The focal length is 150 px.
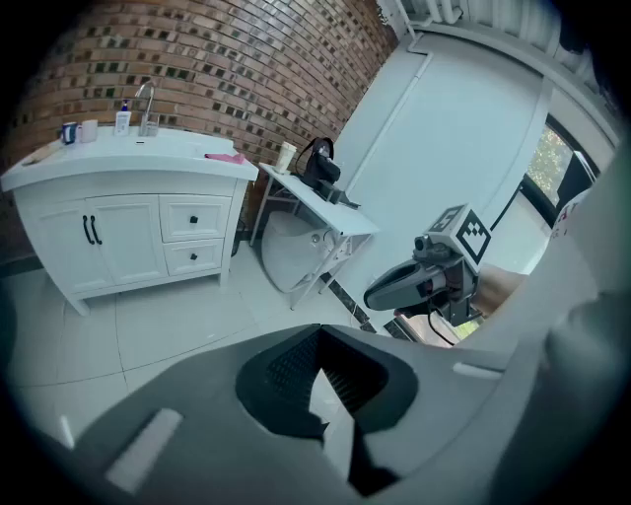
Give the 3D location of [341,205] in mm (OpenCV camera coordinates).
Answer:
(168, -318, 1014)

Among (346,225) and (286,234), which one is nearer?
(346,225)

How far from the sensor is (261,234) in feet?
4.863

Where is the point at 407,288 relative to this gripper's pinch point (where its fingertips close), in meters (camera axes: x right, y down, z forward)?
(0.099, -0.008, 0.049)

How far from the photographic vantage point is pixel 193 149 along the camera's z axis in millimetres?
534

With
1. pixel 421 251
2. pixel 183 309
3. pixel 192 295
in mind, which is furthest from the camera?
pixel 192 295

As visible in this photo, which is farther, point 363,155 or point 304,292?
point 363,155

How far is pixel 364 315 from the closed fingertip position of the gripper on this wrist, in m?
1.350

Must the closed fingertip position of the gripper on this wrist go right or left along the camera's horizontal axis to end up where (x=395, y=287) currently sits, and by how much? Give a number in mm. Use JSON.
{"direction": "right", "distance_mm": 88}

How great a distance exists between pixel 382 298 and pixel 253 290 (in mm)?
1060

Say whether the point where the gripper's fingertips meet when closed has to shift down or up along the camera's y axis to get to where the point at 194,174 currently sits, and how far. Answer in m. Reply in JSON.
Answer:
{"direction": "up", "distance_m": 0.334}

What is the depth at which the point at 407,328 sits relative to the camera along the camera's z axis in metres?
1.173

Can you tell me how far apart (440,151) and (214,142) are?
5.042 ft

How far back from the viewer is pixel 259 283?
112.0 centimetres

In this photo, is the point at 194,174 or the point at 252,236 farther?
the point at 252,236

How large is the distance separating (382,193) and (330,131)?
0.784 m

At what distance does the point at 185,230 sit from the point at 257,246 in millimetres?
920

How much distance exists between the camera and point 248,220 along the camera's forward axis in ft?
4.239

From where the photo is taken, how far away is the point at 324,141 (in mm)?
892

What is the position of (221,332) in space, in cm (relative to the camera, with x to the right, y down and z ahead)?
(-55.1, 47.0, 69.9)

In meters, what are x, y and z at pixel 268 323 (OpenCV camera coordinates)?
(-0.328, 0.484, 0.910)

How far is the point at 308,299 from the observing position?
4.081 feet

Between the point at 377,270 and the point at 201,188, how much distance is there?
1262 millimetres

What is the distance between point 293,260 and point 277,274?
0.235 m

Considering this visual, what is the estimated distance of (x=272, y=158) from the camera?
105.1cm

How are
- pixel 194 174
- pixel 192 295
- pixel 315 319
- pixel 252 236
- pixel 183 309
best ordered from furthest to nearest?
pixel 252 236 → pixel 315 319 → pixel 192 295 → pixel 183 309 → pixel 194 174

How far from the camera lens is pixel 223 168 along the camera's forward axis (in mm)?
448
